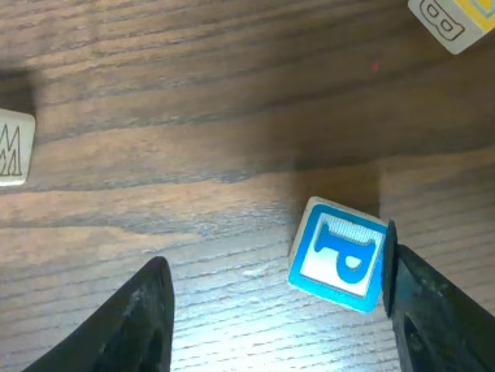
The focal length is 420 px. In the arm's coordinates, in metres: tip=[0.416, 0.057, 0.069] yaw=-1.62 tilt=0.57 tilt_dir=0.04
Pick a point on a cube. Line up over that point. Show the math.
Cube: at (335, 259)
Spot straight below the gripper: (281, 248)
Gap right in the image ≈ 0.019 m
Gap up in the image ≈ 0.001 m
Image right, in the arm's axes = (cos(yaw), sin(yaw)) = (cos(-1.62), sin(-1.62)) = (-0.049, -0.999)
Image up, in the arm's axes = (-sin(yaw), cos(yaw)) = (0.999, -0.049)
Move = gap right × image right + gap up × image up = 0.019 × (-0.049, -0.999) + 0.001 × (0.999, -0.049) = (0.000, -0.019) m
Goal = tip + move = (0.416, 0.057) + (0.000, -0.019) = (0.416, 0.038) m
Distance to move = √(0.000² + (-0.019)²) = 0.019 m
Lined up before the move (within 0.02 m)? 0.019 < 0.02, so yes
